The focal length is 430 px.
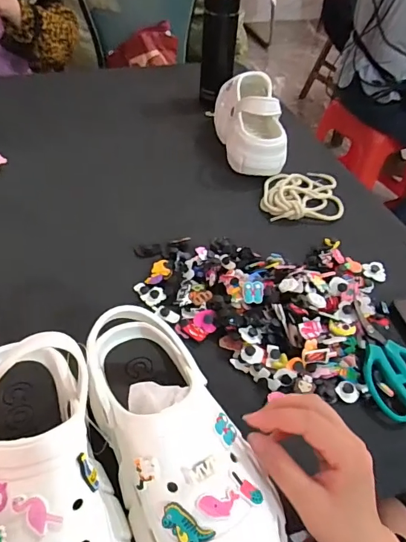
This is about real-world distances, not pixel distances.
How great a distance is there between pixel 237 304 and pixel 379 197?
5.057 ft

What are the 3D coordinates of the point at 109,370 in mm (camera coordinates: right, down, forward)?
(-85, 91, 378)

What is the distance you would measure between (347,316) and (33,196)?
19.53 inches

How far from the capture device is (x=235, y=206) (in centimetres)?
67.2

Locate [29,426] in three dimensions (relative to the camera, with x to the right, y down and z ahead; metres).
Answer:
(-0.142, 0.127, 0.336)

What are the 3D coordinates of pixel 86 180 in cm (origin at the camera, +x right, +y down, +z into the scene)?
(-19.1, -14.5, 71.5)

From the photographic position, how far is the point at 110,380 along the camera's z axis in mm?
371

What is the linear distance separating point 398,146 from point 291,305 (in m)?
1.491

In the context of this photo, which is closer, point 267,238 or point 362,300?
point 362,300

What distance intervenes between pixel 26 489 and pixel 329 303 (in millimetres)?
378

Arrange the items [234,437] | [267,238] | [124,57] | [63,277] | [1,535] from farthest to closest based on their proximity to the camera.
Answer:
[124,57] → [267,238] → [63,277] → [234,437] → [1,535]

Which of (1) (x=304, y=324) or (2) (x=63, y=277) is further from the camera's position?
(2) (x=63, y=277)

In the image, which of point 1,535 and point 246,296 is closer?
point 1,535

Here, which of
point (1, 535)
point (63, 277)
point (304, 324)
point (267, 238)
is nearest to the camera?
point (1, 535)

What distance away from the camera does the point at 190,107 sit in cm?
90.5

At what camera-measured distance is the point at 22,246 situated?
594mm

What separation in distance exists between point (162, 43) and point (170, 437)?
4.791 ft

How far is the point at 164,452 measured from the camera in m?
0.280

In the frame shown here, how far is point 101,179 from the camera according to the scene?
2.360ft

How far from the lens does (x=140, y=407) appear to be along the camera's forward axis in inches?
12.03

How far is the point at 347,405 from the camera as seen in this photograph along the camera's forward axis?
16.95 inches

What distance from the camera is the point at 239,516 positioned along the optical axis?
0.272 meters

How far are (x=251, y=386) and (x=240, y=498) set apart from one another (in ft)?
0.529
